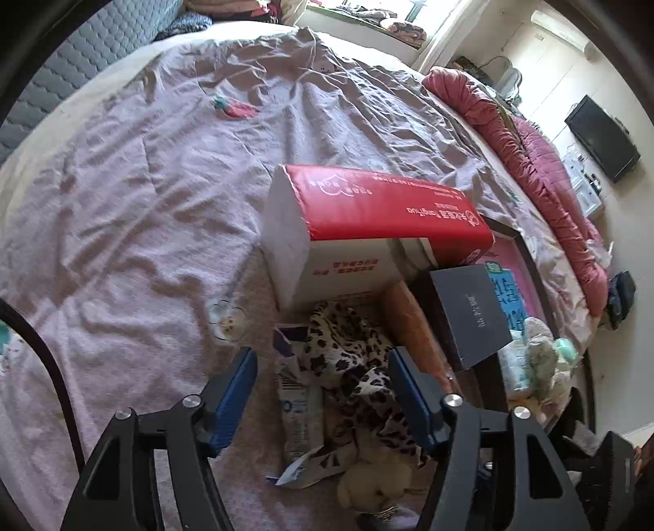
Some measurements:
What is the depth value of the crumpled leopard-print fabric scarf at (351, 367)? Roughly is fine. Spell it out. Five inches
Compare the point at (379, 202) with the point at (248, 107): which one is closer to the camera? The point at (379, 202)
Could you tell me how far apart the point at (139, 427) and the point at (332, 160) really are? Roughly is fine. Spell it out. Twelve inches
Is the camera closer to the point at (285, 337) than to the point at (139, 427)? No
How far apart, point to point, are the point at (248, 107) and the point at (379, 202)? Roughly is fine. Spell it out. Twelve inches
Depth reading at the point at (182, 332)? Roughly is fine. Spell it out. Five inches
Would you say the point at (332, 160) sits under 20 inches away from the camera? Yes
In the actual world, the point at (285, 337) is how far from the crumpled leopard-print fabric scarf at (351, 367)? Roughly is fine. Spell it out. Two inches
